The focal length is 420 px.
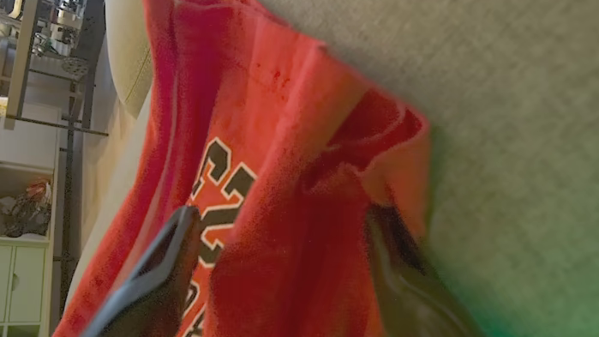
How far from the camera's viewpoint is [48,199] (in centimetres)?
212.6

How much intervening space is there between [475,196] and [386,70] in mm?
35

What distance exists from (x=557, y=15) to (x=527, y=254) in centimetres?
4.0

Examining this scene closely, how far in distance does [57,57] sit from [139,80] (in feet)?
7.156

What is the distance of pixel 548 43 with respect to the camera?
0.071 m

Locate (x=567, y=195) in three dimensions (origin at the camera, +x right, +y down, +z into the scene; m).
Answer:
(0.041, 0.004, 0.067)

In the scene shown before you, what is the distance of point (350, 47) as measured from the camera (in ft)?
0.362

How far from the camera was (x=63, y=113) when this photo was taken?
235.1 centimetres

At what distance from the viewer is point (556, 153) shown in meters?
0.068

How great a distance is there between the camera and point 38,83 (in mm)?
2293

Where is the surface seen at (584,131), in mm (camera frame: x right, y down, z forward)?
(43, -6, 65)

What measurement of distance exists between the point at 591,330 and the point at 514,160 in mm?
27

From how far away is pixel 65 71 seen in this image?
7.314 ft

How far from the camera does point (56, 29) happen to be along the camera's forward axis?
2.251m

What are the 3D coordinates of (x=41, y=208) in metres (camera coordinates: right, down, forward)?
(-1.332, 0.210, 2.130)

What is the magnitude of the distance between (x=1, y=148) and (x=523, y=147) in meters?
2.509

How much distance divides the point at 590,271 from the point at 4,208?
2640 mm

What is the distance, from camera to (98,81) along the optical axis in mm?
2151
